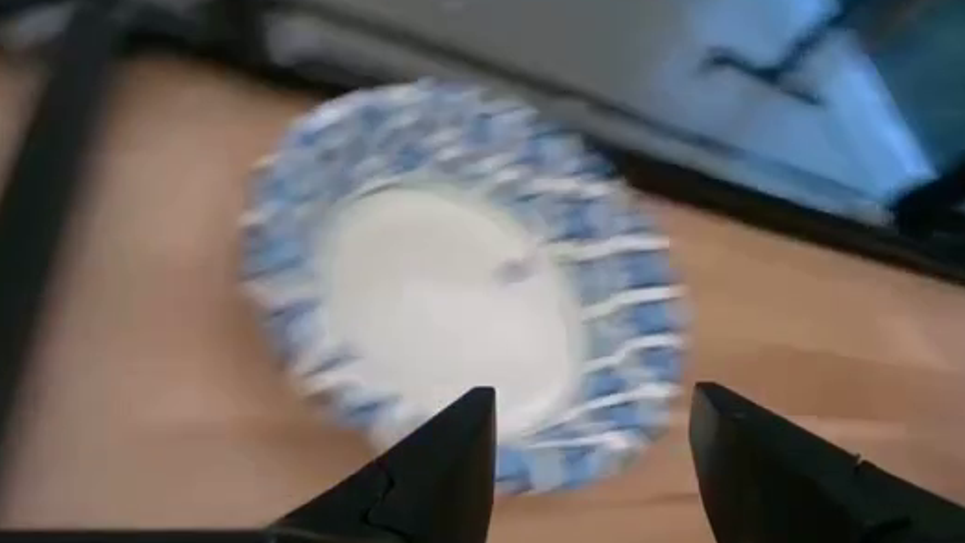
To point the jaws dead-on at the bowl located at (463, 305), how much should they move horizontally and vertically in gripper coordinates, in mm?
Shift 39 millimetres left and 33 millimetres down.
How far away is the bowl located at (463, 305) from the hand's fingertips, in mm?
161 millimetres from the fingertips.
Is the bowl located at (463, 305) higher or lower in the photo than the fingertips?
The bowl located at (463, 305) is higher in the photo.
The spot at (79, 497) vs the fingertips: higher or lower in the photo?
In the photo, the spot at (79, 497) appears lower than the fingertips.
